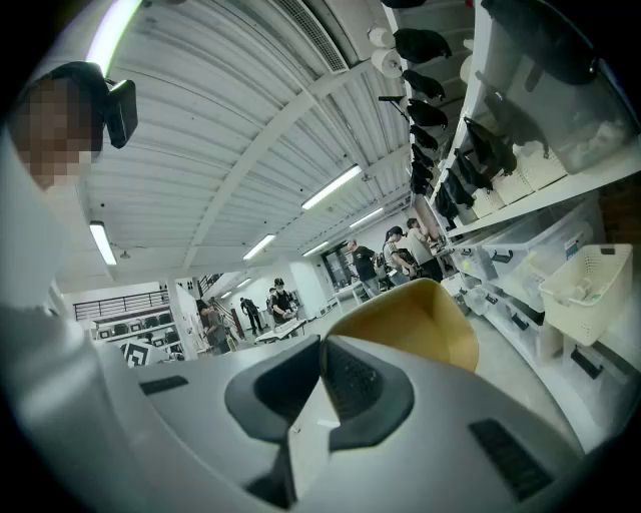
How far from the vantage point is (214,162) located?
159.4 cm

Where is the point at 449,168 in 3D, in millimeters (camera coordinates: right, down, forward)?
(846, -604, 730)

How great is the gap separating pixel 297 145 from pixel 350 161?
48.29 inches

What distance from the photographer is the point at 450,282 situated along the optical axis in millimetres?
1526

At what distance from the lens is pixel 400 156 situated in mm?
2763

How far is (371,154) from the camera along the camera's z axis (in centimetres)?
270.4

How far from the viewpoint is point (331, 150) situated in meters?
2.287

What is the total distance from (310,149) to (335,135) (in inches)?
17.45

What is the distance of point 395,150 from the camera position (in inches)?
106.61

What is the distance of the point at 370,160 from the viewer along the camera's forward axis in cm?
288.7

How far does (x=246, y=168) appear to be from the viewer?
1750 mm

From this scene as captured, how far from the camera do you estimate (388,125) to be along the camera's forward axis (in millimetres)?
2020

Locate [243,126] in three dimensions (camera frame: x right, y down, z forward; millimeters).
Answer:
(-908, -1583, 1334)

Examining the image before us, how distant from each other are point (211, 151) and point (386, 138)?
2.965 metres

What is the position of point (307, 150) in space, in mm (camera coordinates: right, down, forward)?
(-203, -1755, 2114)
